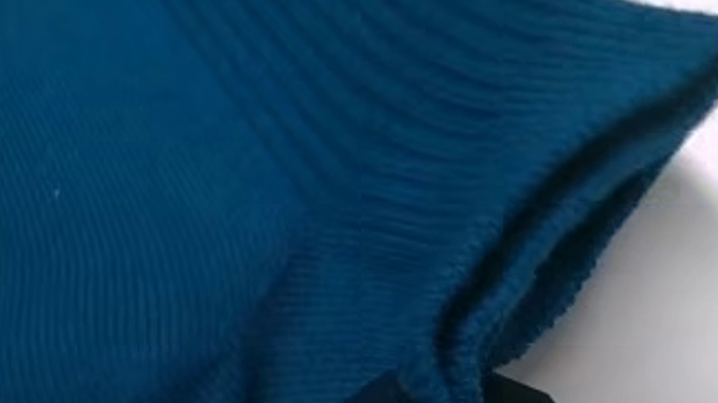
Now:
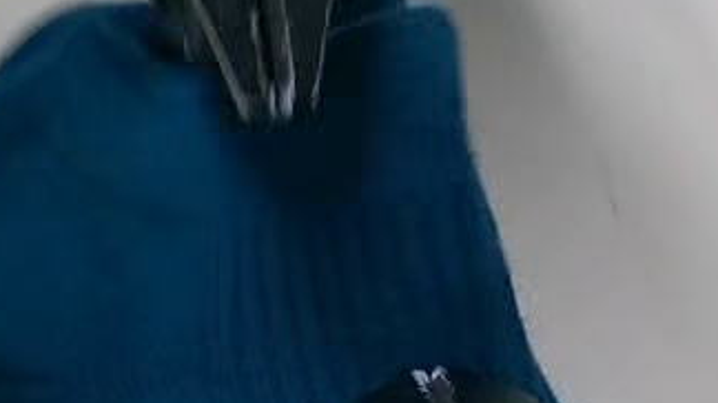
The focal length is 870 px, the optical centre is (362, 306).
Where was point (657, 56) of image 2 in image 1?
out of view
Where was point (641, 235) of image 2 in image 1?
out of view
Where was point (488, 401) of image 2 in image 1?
on the gripper
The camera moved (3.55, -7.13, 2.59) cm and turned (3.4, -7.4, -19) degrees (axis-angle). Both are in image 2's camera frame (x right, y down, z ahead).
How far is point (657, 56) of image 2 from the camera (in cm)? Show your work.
In image 1: out of view, so can't triangulate
Depth by eye ≈ 15.2 cm
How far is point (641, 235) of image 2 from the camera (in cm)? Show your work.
In image 1: out of view, so can't triangulate
Depth by eye ≈ 13.3 cm
